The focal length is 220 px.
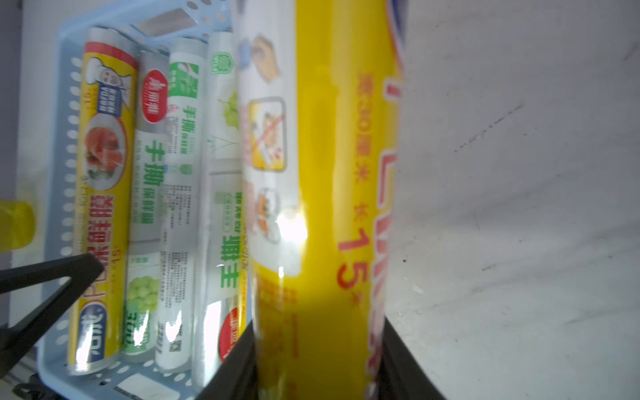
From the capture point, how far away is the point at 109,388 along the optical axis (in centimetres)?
20.9

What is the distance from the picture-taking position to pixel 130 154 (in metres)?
0.240

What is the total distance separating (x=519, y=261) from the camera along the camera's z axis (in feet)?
0.539

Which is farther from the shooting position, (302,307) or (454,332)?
(454,332)

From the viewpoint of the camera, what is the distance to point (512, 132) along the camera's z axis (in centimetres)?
16.9

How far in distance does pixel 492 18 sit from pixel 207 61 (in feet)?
0.809

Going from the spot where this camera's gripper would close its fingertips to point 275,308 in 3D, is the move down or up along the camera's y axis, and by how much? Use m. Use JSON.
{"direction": "up", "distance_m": 0.024}

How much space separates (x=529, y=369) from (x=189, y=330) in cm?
28.3

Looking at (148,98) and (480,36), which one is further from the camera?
(148,98)

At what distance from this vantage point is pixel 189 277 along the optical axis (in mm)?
223

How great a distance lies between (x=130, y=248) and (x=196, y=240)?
0.264ft

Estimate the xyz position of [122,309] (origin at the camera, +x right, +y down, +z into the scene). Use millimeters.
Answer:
(-204, 112, 235)

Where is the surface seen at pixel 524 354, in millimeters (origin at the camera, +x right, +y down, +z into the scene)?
(151, 106, 162)

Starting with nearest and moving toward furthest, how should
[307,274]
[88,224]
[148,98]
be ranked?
[307,274]
[88,224]
[148,98]

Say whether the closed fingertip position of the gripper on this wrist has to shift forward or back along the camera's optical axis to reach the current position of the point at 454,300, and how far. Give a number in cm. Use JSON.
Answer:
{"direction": "forward", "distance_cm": 8.2}

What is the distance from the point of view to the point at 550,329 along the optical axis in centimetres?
15.7

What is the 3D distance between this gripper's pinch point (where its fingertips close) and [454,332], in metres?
0.144

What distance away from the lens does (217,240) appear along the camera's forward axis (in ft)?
0.677

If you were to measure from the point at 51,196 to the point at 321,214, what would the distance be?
0.344 meters

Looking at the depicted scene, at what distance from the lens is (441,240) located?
18.2cm

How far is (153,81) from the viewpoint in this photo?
0.244 metres

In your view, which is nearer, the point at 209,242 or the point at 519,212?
the point at 519,212

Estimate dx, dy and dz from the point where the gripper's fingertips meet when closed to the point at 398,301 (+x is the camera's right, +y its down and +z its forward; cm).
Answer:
(7.0, 3.3, 9.6)

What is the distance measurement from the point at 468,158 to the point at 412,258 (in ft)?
0.286

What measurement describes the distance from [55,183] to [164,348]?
0.674 ft

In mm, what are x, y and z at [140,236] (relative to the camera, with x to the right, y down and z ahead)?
(-188, 41, 240)

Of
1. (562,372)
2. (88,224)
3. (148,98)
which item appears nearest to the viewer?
(562,372)
